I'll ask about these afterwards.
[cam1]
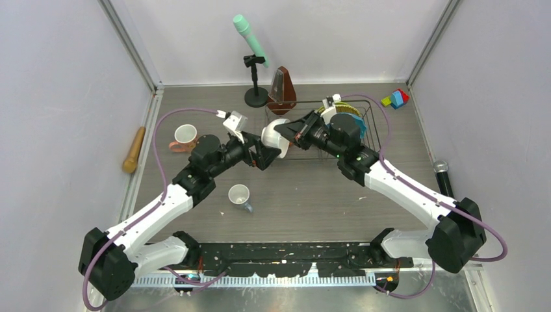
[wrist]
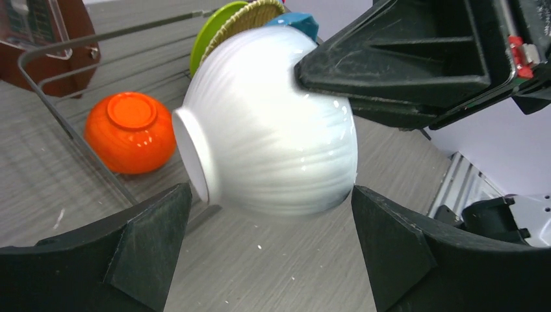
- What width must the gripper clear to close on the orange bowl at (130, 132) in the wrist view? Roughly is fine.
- 10cm.
